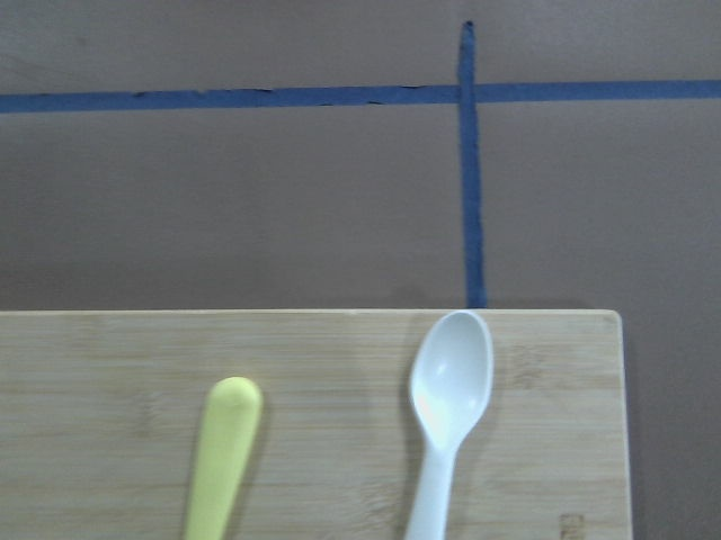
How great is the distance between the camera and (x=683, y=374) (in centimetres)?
25.1

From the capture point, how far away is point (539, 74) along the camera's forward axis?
270mm

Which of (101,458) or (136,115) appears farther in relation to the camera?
(136,115)

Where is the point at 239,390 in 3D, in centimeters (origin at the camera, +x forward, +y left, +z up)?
(22.7, 5.3, -5.1)

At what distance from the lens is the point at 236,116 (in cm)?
26.7

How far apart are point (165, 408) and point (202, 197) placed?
0.103 meters

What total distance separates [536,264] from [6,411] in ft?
0.833

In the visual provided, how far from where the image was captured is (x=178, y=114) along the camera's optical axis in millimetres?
267

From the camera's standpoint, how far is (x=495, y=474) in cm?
23.0

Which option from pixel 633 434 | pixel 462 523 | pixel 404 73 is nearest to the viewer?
pixel 462 523

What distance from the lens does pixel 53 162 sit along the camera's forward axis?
263 mm

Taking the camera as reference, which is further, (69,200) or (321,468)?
(69,200)

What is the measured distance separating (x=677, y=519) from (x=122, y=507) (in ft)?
0.824

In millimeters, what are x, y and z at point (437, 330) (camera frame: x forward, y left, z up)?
(234, -34, -26)

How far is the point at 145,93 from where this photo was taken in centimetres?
26.8

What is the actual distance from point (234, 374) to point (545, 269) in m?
0.156

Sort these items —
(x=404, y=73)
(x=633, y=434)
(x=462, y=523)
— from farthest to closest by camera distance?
(x=404, y=73) → (x=633, y=434) → (x=462, y=523)

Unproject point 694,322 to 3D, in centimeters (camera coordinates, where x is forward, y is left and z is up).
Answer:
(25.4, -16.2, -2.4)

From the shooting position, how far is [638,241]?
10.23 inches

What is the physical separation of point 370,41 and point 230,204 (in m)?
0.111

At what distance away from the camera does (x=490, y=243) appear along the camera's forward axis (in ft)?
0.851

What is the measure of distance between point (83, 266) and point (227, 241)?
0.070 meters
